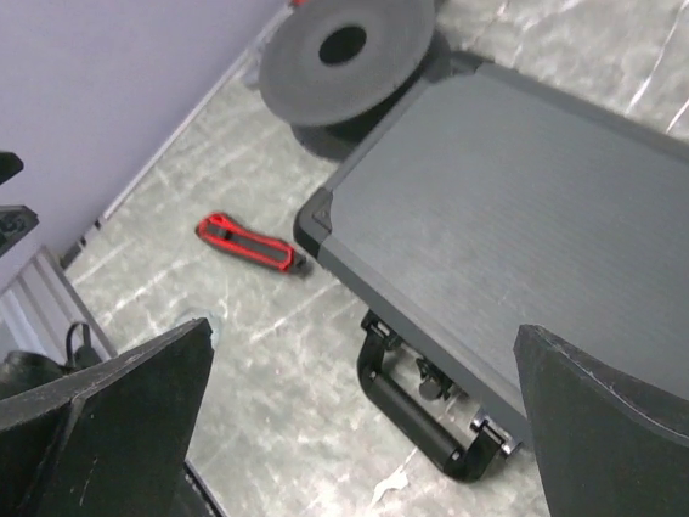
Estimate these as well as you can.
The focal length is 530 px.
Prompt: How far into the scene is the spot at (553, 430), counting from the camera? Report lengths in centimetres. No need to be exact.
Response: 11

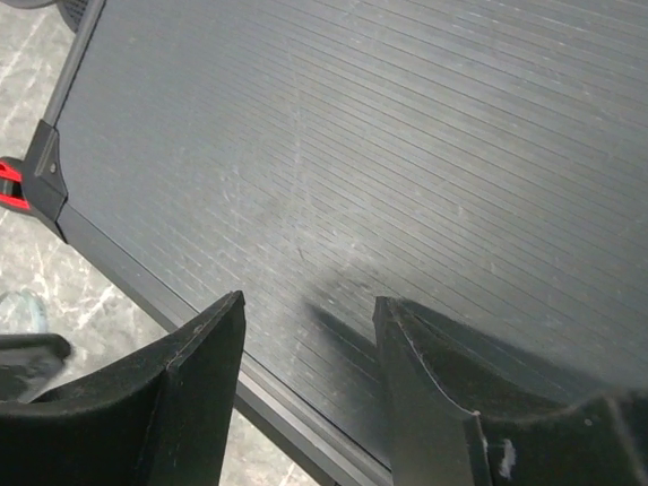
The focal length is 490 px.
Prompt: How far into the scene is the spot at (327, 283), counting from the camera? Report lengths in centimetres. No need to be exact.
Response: 16

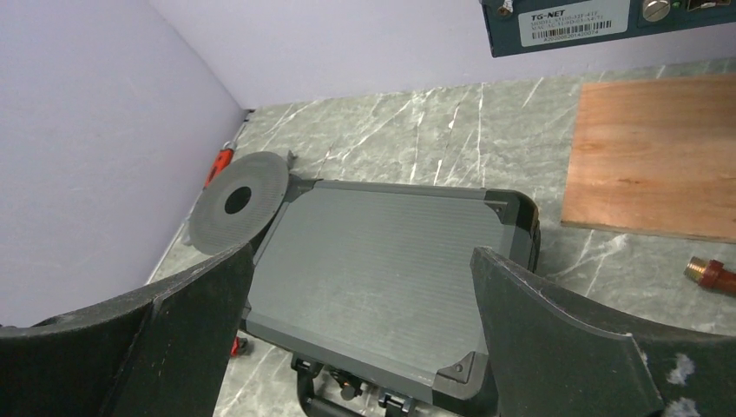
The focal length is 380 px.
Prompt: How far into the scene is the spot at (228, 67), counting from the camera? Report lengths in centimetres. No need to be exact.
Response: 82

